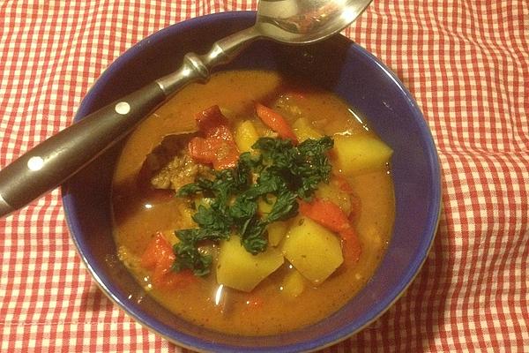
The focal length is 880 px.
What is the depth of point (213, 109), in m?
0.37
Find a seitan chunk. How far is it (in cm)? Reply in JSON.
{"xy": [173, 164], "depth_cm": 36.3}
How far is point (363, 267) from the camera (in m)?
0.35
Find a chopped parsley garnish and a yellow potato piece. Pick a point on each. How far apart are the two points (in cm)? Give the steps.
Chopped parsley garnish: at (247, 191), depth ≈ 34.1 cm
Yellow potato piece: at (245, 265), depth ≈ 33.4 cm
Gap across the image ≈ 2.8 cm
Depth gap = 34.1 - 33.4 = 0.7 cm
Total distance = √(gap across the image² + depth gap²) = √(2.8² + 0.7²) = 2.9 cm
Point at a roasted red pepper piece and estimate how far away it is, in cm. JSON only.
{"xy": [333, 224], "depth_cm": 34.4}
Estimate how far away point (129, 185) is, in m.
0.36
